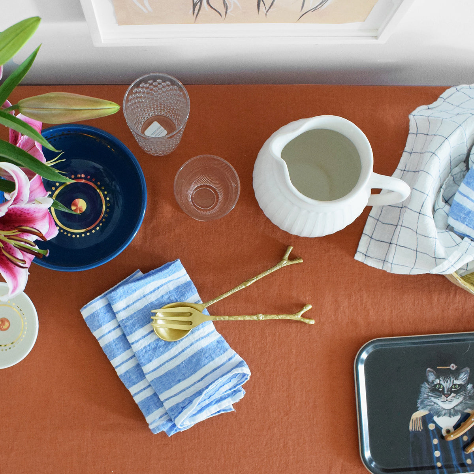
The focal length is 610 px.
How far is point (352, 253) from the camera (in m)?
0.868
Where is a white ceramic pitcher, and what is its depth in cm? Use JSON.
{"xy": [320, 176], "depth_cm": 79.5}
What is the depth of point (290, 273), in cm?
86.3
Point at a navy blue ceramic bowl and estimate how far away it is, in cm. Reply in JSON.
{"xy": [93, 198], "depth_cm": 84.2}
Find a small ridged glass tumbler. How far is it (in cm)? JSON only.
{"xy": [157, 112], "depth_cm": 87.1}
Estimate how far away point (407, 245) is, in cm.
82.9
